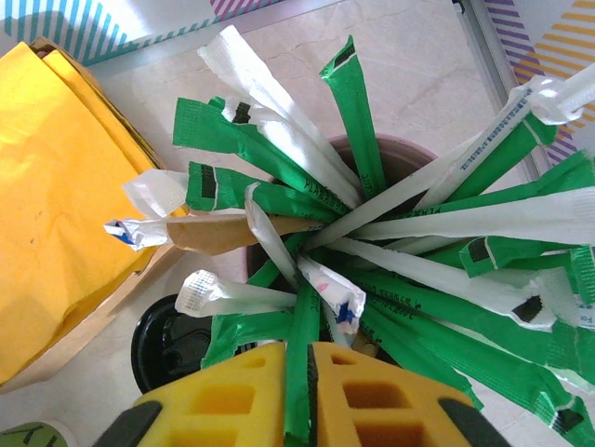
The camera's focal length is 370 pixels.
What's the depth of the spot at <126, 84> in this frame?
35.3 centimeters.
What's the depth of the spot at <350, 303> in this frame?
10.4 centimeters.
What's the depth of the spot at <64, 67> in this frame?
30.9 centimeters.
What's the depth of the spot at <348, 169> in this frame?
18.3 centimeters.
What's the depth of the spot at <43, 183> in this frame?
30.0 centimeters.
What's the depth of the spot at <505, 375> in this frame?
10.7 centimeters.
